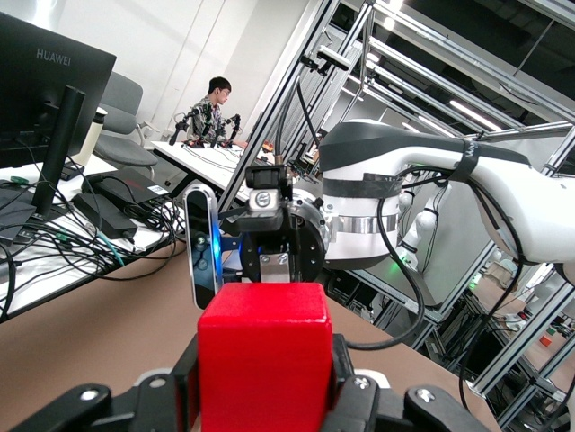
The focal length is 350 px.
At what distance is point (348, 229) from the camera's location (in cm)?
43.4

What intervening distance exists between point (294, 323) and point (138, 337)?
66.8cm

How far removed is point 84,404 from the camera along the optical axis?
0.101 meters

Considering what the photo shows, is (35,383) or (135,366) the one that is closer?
(35,383)

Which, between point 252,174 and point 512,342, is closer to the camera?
point 252,174

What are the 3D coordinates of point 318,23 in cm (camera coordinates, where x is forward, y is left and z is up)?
(122.2, -9.9, 69.1)

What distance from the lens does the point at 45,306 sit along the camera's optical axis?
64.1cm

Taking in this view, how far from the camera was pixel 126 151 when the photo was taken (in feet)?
8.525

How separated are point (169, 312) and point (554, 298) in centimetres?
130.0

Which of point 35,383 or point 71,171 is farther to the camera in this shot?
point 71,171

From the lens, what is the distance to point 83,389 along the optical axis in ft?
0.352

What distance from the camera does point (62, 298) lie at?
2.224 ft

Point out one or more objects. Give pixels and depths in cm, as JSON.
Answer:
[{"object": "block", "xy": [265, 360], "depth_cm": 12.9}]

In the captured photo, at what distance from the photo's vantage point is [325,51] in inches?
44.41

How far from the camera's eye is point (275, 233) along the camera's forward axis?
309mm

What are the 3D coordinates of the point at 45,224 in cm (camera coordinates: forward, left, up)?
(80.6, 57.3, -1.1)

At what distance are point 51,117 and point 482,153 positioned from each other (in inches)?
37.37

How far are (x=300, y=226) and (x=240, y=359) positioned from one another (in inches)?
8.24
